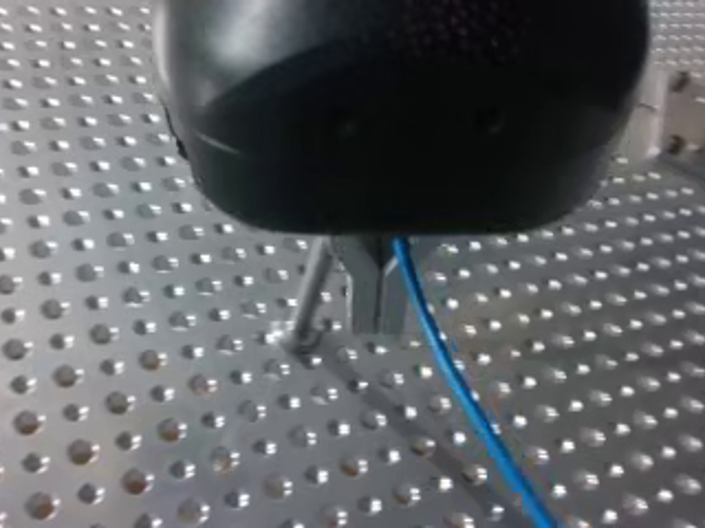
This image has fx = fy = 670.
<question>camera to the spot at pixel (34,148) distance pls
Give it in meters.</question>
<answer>0.284m.</answer>
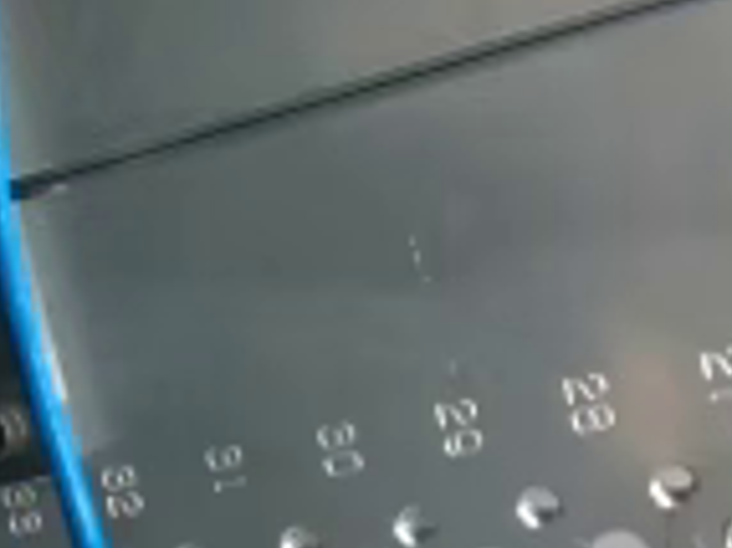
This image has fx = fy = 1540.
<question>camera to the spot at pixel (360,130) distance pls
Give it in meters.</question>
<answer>0.250m.</answer>
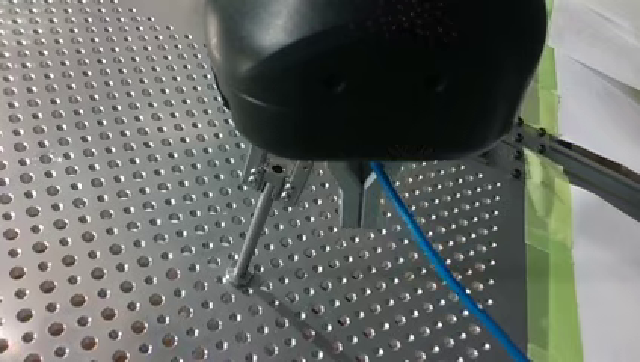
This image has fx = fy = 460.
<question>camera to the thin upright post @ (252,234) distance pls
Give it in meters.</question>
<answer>0.276m.</answer>
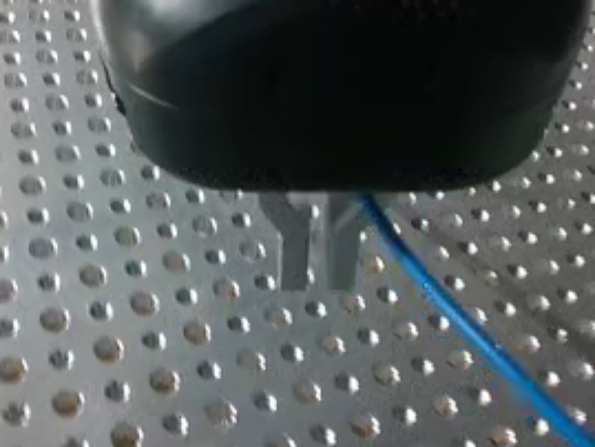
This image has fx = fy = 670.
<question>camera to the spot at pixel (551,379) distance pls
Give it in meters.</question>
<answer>0.234m.</answer>
